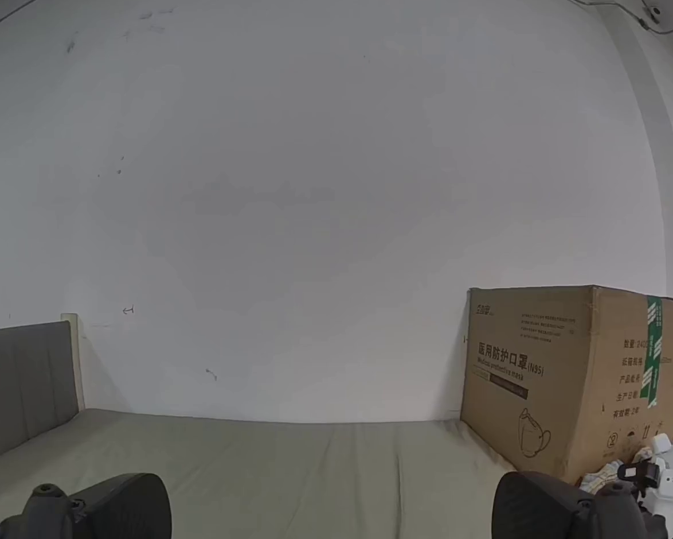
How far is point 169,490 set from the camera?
533 mm

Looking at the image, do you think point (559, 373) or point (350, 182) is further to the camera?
point (350, 182)

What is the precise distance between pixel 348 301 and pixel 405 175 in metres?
0.50

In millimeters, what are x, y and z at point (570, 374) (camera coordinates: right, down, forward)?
(521, 206, 572)

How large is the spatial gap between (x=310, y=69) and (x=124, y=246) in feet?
3.20

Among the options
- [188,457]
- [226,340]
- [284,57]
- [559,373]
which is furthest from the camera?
[284,57]

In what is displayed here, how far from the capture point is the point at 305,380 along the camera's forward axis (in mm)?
1057

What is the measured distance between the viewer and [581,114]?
48.20 inches

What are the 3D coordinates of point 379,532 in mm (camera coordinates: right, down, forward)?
(84, 472, 456)

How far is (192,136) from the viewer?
1.11 meters

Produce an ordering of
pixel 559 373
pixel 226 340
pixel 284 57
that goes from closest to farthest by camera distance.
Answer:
pixel 559 373 < pixel 226 340 < pixel 284 57

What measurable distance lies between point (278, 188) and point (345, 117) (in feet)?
1.21

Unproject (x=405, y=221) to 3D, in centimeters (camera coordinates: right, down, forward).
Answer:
(24.1, -17.3, 112.8)

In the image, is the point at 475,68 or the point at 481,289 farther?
the point at 475,68

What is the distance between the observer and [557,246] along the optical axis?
1.16m

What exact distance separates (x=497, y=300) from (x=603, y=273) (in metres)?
0.75

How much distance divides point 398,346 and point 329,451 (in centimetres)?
43.9

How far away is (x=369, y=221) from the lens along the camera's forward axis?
1120 mm

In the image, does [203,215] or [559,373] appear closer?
[559,373]

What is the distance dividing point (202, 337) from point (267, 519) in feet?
2.30

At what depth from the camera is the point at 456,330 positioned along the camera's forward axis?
1114 mm

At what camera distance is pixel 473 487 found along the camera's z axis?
23.51 inches

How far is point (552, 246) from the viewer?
1158mm
